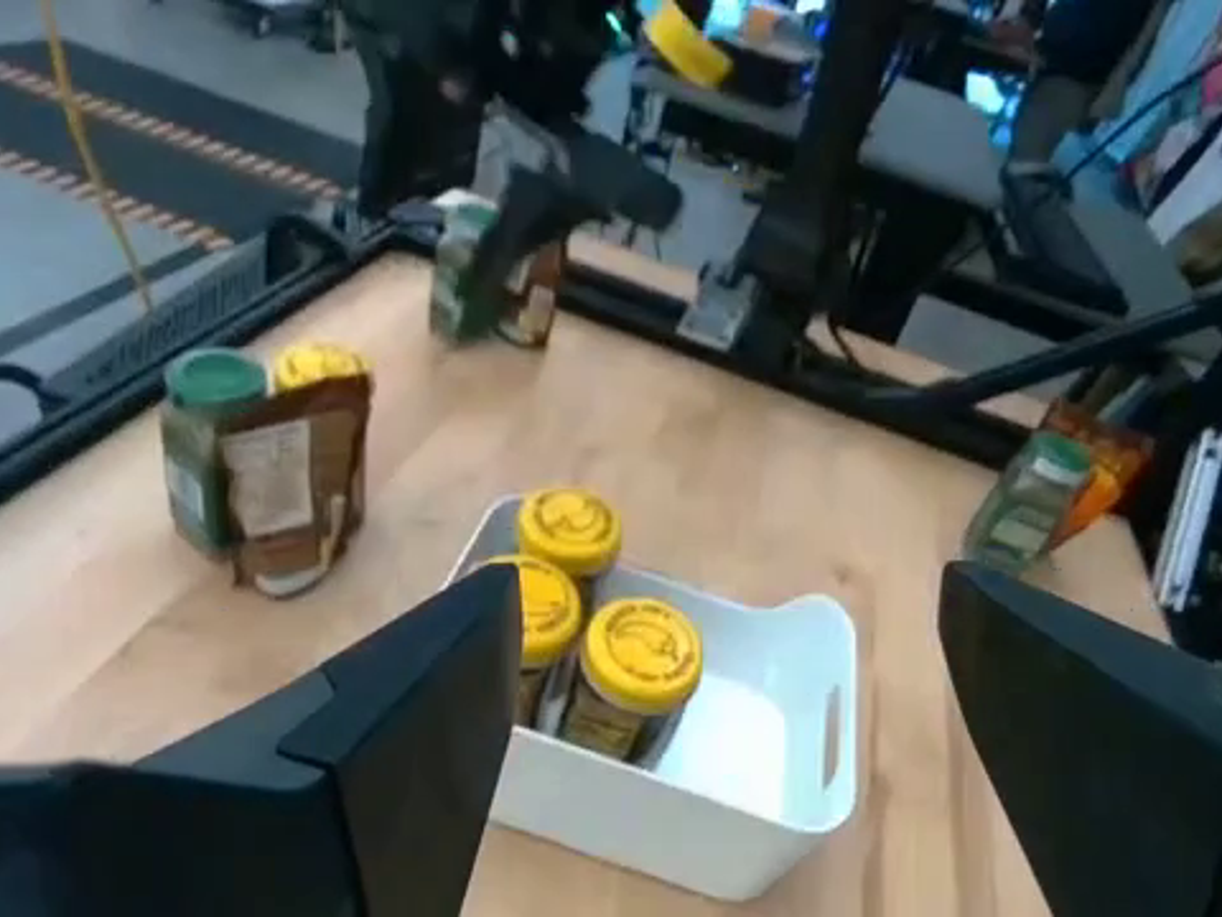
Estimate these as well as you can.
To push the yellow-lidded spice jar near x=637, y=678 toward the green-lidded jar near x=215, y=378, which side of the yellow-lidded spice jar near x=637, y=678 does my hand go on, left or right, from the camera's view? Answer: right
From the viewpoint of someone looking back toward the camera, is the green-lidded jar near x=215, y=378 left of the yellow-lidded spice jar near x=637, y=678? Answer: no
